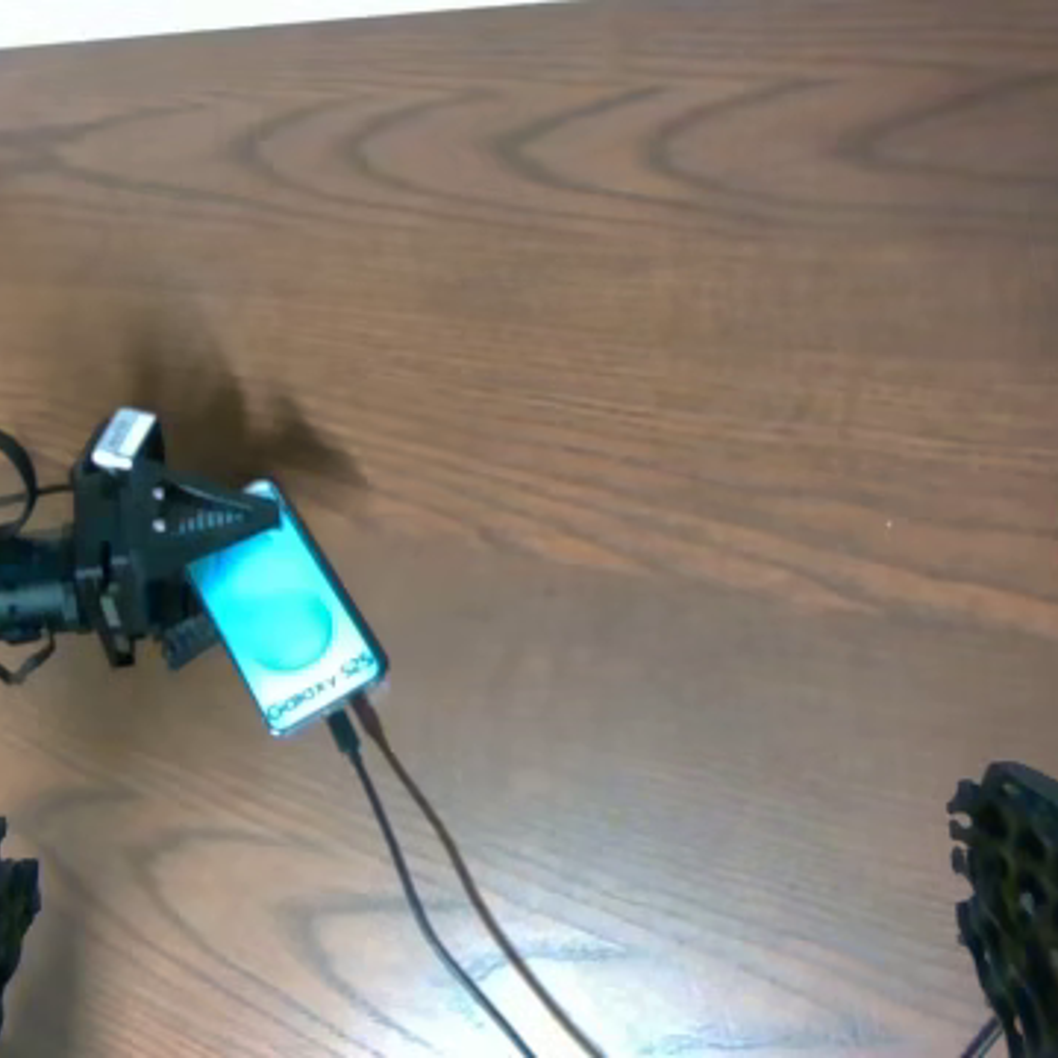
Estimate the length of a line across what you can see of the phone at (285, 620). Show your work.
True size ≈ 9.9 cm
Opposite edges: (241, 545), (336, 707)
Size in pixels = √((336 − 241)² + (707 − 545)²) = 188 px
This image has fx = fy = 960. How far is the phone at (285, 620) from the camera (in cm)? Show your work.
Distance from the camera = focal length × true size ÷ size in pixels = 960 × 9.9 ÷ 188 = 50.6 cm
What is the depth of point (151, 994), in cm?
53.9
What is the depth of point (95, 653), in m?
0.608
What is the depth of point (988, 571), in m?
0.435
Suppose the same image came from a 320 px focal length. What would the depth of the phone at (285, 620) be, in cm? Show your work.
Distance from the camera = focal length × true size ÷ size in pixels = 320 × 9.9 ÷ 188 = 16.9 cm
